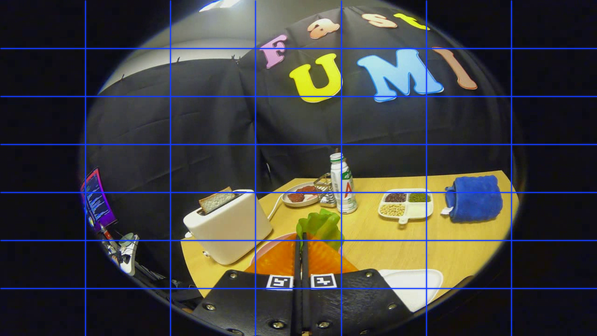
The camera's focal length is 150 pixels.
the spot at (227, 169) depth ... 946 millimetres
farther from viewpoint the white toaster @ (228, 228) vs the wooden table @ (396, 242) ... the white toaster
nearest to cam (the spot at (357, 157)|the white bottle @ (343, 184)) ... the white bottle @ (343, 184)
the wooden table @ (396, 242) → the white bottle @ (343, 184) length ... 229 millimetres
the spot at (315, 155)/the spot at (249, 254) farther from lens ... the spot at (315, 155)
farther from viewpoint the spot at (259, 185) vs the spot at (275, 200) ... the spot at (259, 185)
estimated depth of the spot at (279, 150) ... 1003 millimetres
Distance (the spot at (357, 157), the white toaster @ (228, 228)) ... 642 millimetres
